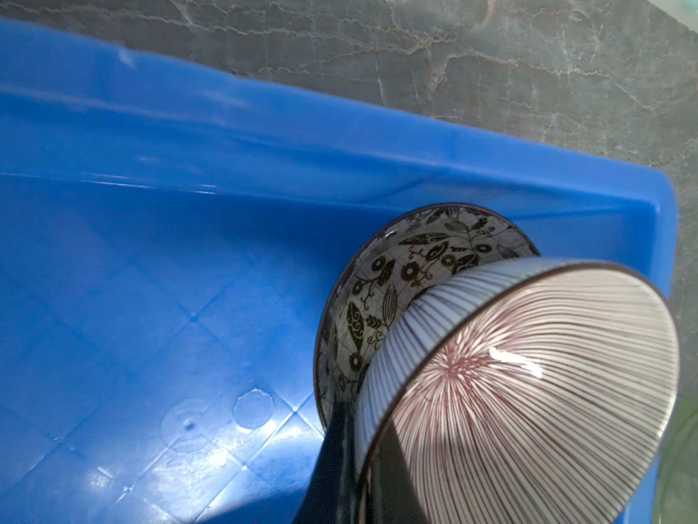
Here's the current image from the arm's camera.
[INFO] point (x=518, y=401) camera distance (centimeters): 12.1
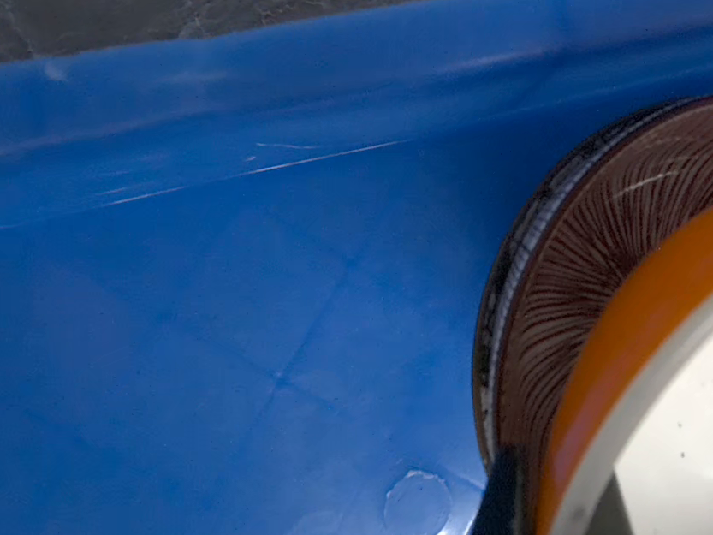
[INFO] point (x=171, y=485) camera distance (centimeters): 19.5
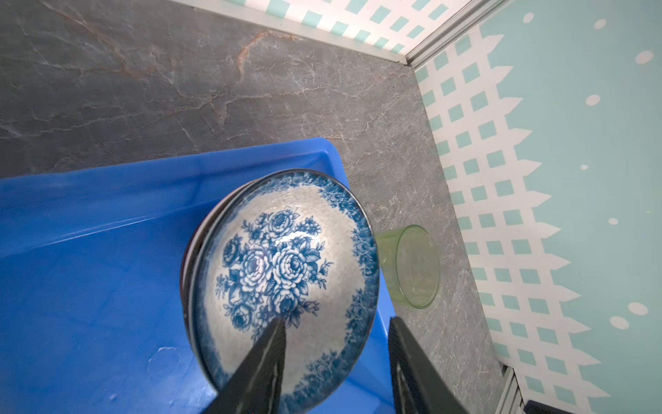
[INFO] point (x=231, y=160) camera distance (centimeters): 14.6
